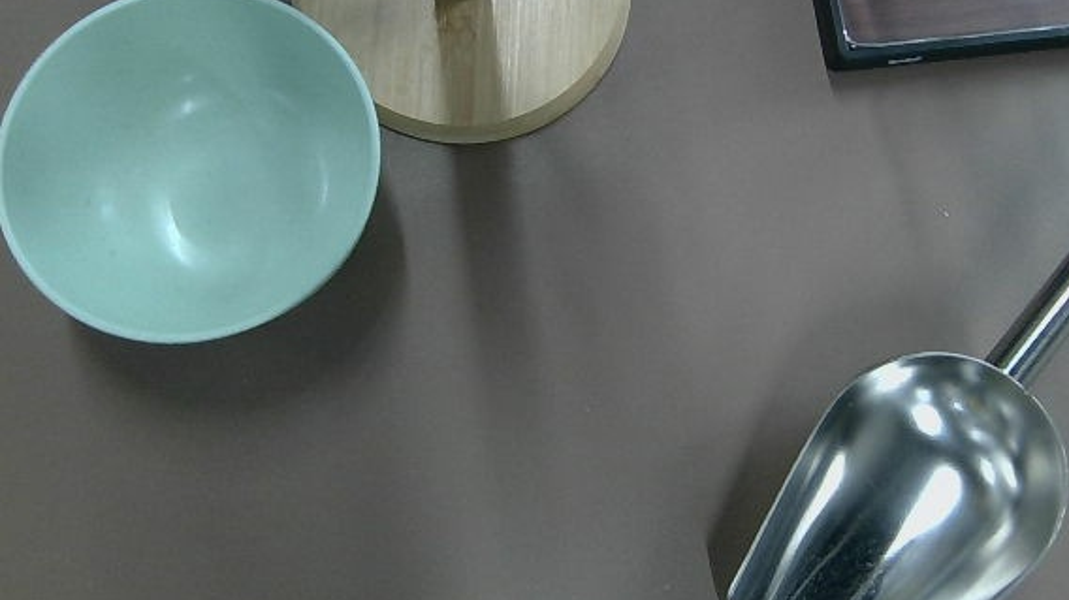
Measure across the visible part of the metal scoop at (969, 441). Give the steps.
Real size ≈ 8.6 cm
Endpoints: (891, 363), (1056, 528)
Apparent size = √((1056 − 891)² + (528 − 363)²) = 233 px
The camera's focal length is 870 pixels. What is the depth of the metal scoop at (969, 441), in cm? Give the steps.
Depth = focal length × real size ÷ apparent size = 870 × 8.6 ÷ 233 = 32.1 cm
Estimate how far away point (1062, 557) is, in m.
0.36
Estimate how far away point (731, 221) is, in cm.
38.2
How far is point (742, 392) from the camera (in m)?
0.37
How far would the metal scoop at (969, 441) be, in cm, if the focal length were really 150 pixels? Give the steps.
Depth = focal length × real size ÷ apparent size = 150 × 8.6 ÷ 233 = 5.5 cm
